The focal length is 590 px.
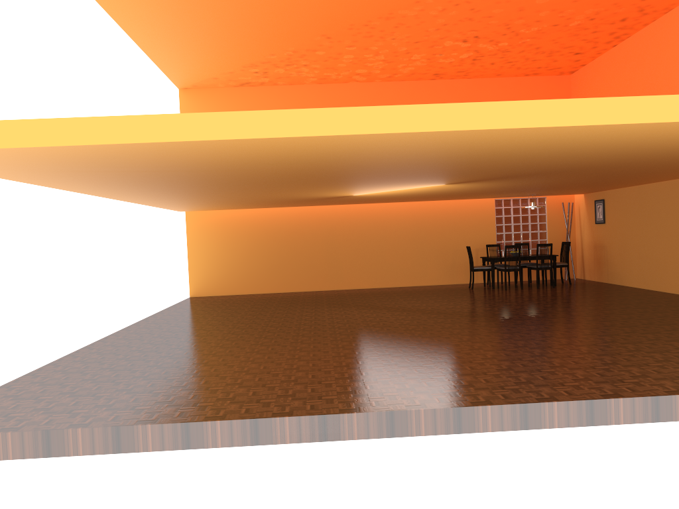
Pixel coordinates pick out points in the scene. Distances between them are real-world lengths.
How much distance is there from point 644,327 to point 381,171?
323cm

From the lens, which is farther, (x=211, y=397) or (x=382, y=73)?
(x=382, y=73)

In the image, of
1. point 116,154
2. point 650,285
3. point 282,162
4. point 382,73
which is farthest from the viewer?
point 382,73

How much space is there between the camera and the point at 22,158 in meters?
3.94

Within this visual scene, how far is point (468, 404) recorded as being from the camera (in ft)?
12.2

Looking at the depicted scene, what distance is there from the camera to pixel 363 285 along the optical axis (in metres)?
12.1

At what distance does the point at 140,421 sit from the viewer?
3.67 meters

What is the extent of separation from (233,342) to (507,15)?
6104mm

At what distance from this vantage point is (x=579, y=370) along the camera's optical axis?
4442 millimetres

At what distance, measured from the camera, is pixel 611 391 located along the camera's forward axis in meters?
3.86

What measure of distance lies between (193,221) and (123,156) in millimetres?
7966

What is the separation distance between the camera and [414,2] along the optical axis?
311 inches

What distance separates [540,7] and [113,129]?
6.91m

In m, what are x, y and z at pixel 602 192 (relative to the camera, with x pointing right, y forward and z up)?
(4.91, 10.98, 1.16)

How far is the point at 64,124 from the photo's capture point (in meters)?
3.52

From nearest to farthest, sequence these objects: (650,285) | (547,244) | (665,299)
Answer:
(665,299)
(650,285)
(547,244)

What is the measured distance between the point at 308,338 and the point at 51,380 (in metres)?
2.56

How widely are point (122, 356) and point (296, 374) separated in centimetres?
215

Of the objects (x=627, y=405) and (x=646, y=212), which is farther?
(x=646, y=212)

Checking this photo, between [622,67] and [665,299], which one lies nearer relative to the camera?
[665,299]

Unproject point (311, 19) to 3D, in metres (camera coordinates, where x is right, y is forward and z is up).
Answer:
(-0.39, 8.36, 3.34)

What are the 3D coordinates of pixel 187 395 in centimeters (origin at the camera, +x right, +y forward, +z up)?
(-109, 423, -102)

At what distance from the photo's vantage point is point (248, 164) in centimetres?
475
